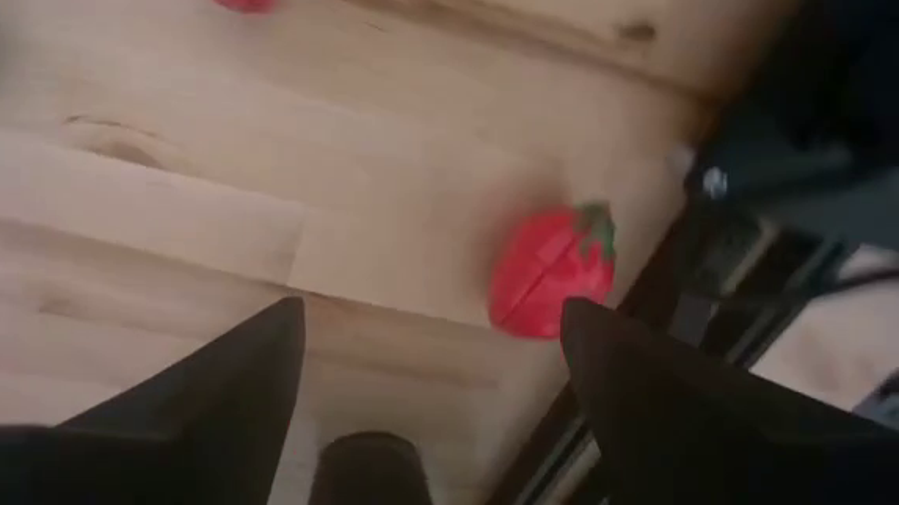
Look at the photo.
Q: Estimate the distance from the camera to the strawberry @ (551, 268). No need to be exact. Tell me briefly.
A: About 0.20 m from the camera.
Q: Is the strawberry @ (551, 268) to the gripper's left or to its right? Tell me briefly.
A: Right, I think.
